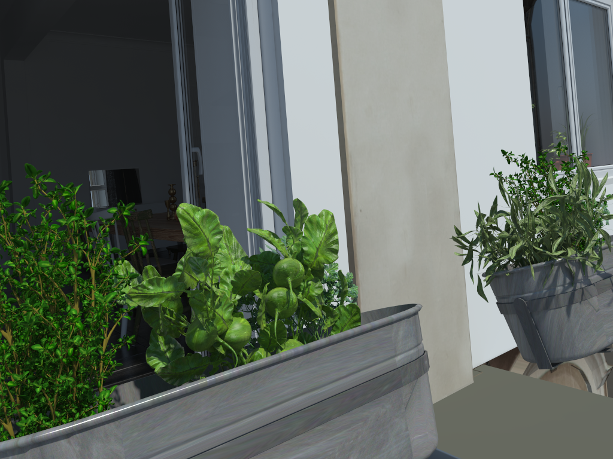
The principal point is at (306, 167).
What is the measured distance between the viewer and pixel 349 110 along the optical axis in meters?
1.90

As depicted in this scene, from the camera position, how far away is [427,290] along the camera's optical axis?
6.92ft

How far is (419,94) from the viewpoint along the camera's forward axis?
215 cm

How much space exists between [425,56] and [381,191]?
2.07 ft

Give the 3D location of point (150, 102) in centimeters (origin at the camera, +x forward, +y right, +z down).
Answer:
(780, -231, -95)

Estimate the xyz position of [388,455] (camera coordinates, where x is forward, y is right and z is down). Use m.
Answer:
(0.52, 0.08, 0.29)

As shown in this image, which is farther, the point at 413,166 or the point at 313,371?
the point at 413,166

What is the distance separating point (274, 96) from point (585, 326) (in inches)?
51.1

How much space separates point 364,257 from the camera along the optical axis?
1.90m

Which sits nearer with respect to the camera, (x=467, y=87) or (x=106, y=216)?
(x=467, y=87)

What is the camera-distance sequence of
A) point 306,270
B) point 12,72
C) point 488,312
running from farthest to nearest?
1. point 12,72
2. point 488,312
3. point 306,270

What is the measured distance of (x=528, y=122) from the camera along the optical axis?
2865mm

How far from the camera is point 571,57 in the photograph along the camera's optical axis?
351 cm

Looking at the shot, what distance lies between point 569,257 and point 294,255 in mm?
420

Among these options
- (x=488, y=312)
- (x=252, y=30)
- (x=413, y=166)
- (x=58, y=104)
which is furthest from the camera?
(x=58, y=104)

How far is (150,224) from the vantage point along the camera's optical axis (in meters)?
3.28

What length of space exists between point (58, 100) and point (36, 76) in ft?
1.28

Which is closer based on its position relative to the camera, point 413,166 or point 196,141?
point 413,166

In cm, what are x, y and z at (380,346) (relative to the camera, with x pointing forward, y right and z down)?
(55, 8, 19)

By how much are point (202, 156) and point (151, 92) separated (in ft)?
21.3

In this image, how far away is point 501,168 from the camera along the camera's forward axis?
2668 millimetres

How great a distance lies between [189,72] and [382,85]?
1324 centimetres

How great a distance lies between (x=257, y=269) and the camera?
58 cm
